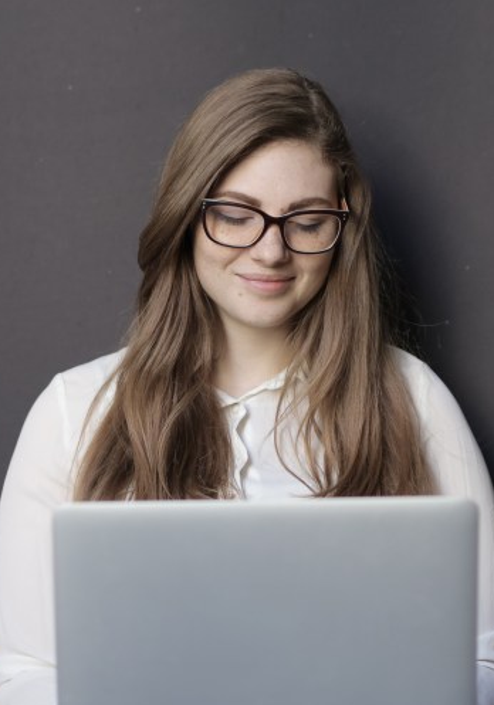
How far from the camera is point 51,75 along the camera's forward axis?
2408mm

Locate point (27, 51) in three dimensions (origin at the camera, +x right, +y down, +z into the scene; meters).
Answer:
(-0.32, -0.45, 2.41)

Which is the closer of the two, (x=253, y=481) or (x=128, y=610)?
(x=128, y=610)

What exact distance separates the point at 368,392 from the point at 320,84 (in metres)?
0.48

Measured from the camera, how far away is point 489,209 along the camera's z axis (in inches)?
93.8

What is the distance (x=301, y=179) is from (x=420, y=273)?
0.32 m

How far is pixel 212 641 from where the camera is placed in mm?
1532

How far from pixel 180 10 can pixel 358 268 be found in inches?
19.7

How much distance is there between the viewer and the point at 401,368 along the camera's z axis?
2223 mm

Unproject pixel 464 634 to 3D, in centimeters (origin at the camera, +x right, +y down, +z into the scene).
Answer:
(20, 26, 154)

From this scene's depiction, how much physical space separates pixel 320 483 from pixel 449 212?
508 mm

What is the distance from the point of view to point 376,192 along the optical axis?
2.40 metres

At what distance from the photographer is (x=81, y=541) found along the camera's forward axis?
1.53 meters

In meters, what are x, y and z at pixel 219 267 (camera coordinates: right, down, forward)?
(-0.04, -0.11, 2.16)

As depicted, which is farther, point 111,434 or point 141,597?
point 111,434

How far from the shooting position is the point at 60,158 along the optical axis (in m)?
2.41

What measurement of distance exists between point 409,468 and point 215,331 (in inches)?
13.0

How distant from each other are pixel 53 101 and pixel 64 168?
10cm

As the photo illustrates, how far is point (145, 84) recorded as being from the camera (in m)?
2.40

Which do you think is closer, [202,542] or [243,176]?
[202,542]

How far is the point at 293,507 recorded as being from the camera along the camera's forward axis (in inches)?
59.8
